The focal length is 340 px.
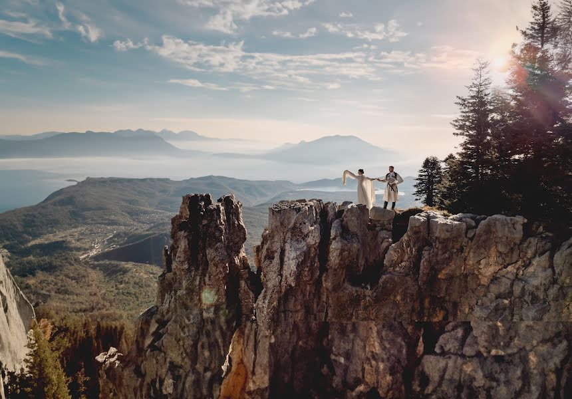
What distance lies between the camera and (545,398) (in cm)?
2303

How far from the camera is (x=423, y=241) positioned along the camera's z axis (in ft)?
84.3

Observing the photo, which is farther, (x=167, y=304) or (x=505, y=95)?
(x=505, y=95)

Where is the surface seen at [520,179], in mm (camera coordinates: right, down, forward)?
(20905, -1749, 30641)

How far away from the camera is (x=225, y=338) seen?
2683 cm

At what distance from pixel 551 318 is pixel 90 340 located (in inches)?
2379

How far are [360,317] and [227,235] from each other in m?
12.5

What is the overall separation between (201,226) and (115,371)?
536 inches

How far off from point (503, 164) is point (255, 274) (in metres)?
25.3

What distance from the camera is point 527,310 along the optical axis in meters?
23.7

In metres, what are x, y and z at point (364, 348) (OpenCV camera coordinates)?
(5.93, 11.19, 25.86)

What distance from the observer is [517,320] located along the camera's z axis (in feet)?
78.3

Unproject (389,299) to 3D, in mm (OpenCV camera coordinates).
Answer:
(7703, 7455, 25594)

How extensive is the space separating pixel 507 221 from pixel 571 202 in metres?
8.59

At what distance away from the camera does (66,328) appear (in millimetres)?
59250

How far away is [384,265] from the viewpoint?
26203 millimetres

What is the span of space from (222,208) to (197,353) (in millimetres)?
11575

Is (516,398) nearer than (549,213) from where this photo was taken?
Yes

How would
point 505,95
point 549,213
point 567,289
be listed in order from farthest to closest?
point 505,95
point 549,213
point 567,289

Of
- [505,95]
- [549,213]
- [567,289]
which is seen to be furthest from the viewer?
[505,95]

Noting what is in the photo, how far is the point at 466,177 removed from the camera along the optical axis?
129ft

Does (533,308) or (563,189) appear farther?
(563,189)

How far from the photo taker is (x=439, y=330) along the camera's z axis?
84.4 feet
